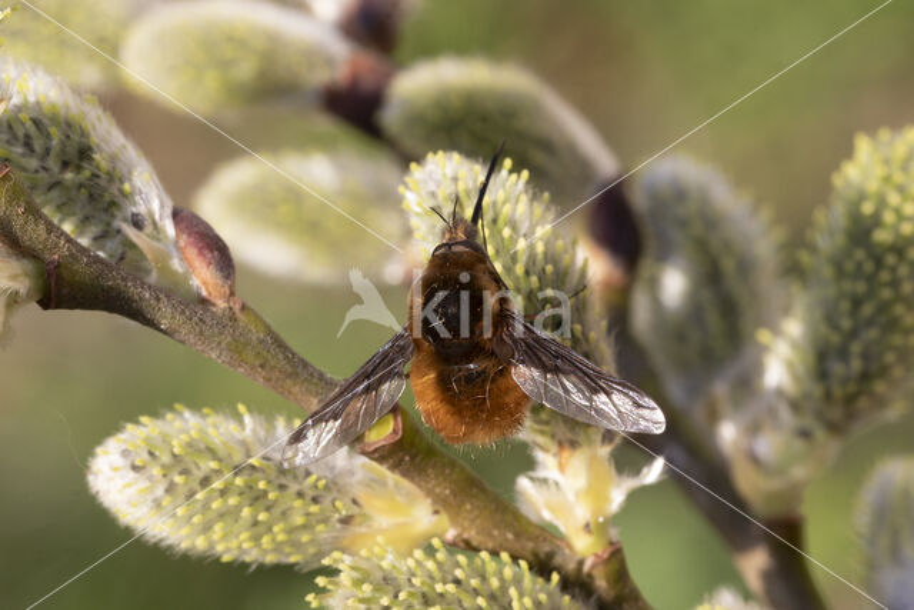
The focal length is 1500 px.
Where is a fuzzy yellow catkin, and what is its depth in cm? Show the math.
Pixel: (252, 492)
Edge pixels: (89, 466), (446, 526)
Apparent size = sqrt((446 - 89)^2 + (526 - 466)^2) = 362 px
Real size ≈ 2.2 cm
Depth = focal length * real size / apparent size = 1500 * 2.2 / 362 = 9.1 cm
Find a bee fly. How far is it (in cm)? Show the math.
Pixel: (471, 362)
Edge pixels: (343, 382), (640, 390)
Apparent size = sqrt((640 - 343)^2 + (390 - 382)^2) = 297 px
Real size ≈ 1.8 cm
Depth = focal length * real size / apparent size = 1500 * 1.8 / 297 = 9.1 cm
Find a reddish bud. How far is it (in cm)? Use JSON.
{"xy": [614, 236], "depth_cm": 12.9}
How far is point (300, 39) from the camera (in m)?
0.13
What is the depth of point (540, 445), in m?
0.10
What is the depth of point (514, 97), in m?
0.13
